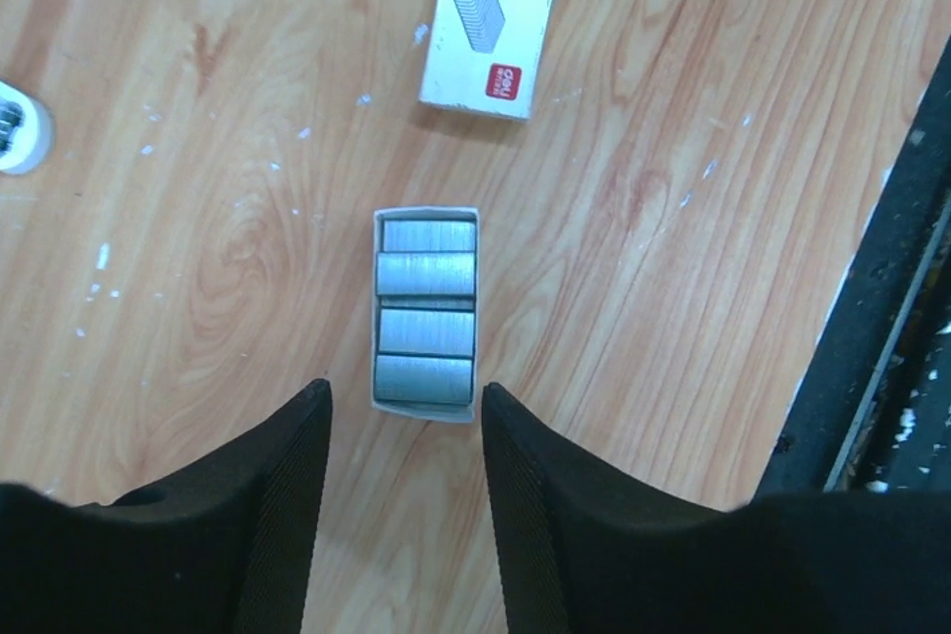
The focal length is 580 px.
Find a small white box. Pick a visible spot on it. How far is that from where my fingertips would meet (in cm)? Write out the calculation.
Where the fingertips would meet: pixel (404, 390), depth ≈ 14.9 cm
Small white box: pixel (490, 24), depth ≈ 15.6 cm
Forward = object depth − fingertip depth = 15.6 − 14.9 = 0.7 cm
Right of the fingertips ≈ 2.3 cm
Down from the fingertips ≈ -9.8 cm
Total distance = √(forward² + right² + down²) = √(0.7² + 2.3² + (-9.8)²) = 10.1 cm
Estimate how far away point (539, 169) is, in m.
0.169
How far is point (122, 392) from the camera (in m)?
0.188
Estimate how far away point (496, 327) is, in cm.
17.0
